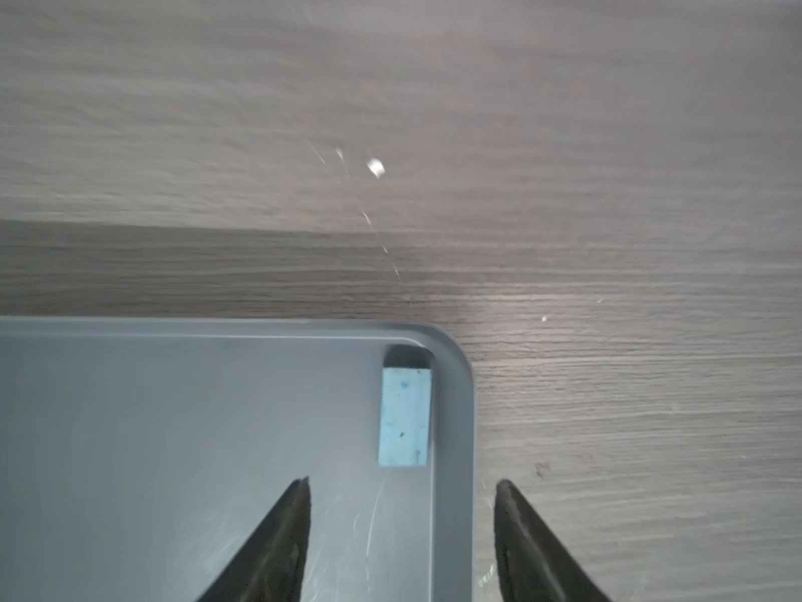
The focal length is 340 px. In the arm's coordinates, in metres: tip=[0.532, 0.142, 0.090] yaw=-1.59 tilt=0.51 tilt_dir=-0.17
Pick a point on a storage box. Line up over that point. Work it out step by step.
Storage box: at (453, 417)
Spot straight below the gripper: (402, 424)
Offset right in the picture ≈ 0.027 m
Offset up in the picture ≈ 0.000 m
Picture right, in the arm's axes = (cos(yaw), sin(yaw)) = (cos(-1.59), sin(-1.59)) = (-0.019, -1.000)
Picture up, in the arm's axes = (-sin(yaw), cos(yaw)) = (1.000, -0.019)
Move = offset right * picture right + offset up * picture up = 0.027 * (-0.019, -1.000) + 0.000 * (1.000, -0.019) = (-0.001, -0.027) m
Goal = tip + move = (0.532, 0.142) + (-0.001, -0.027) = (0.531, 0.115) m
Distance to move = sqrt((-0.001)^2 + (-0.027)^2) = 0.027 m
Lined up before moving (within 0.02 m)? 0.027 >= 0.02, so no
